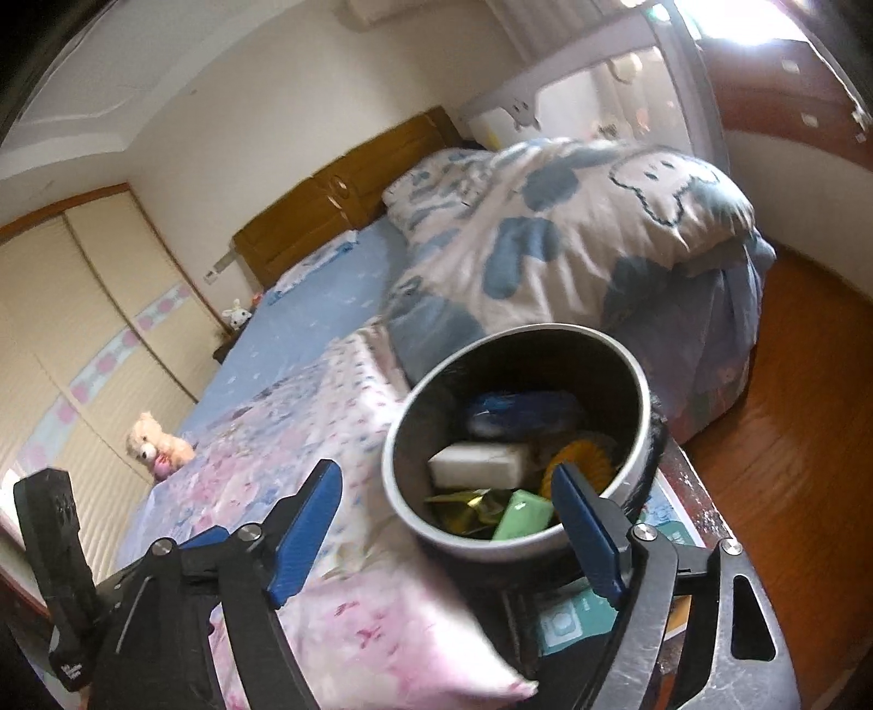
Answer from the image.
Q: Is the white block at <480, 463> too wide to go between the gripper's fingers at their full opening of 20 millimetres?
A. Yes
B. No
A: A
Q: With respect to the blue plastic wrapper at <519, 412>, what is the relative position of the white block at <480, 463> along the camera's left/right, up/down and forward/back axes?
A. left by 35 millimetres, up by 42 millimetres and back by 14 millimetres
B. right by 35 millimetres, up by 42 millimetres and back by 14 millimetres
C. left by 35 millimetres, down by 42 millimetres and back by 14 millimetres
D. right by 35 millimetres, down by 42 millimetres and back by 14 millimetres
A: C
